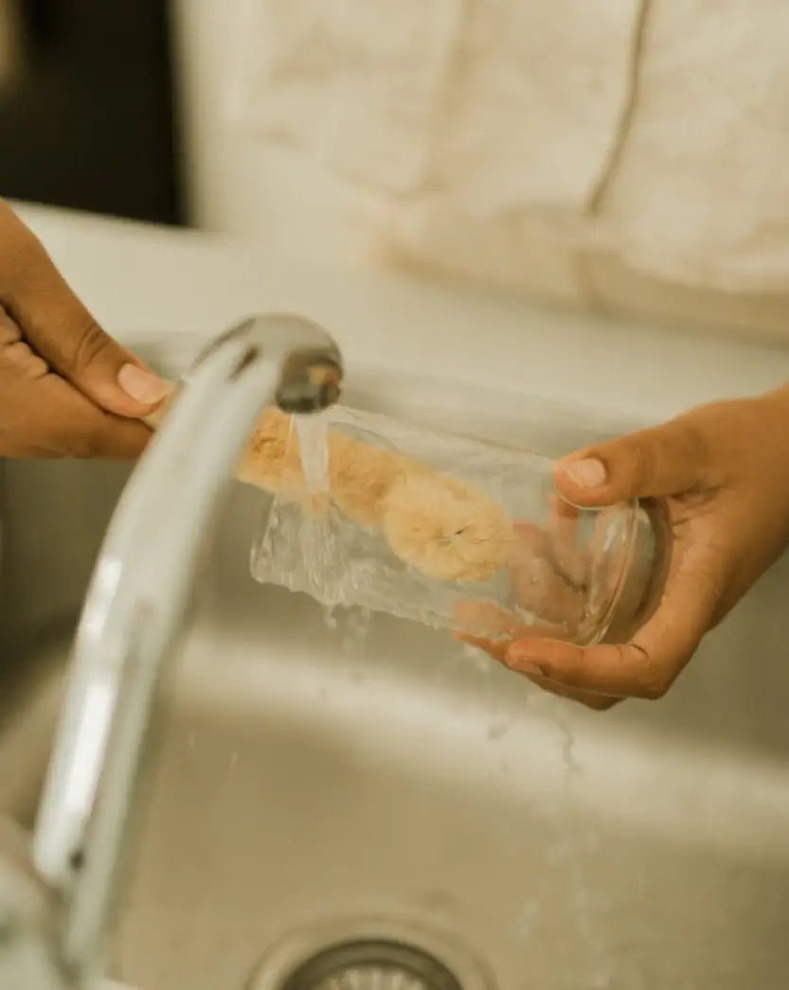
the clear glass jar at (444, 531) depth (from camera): 60 cm
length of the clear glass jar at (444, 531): 15 cm
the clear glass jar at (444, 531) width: 7 cm
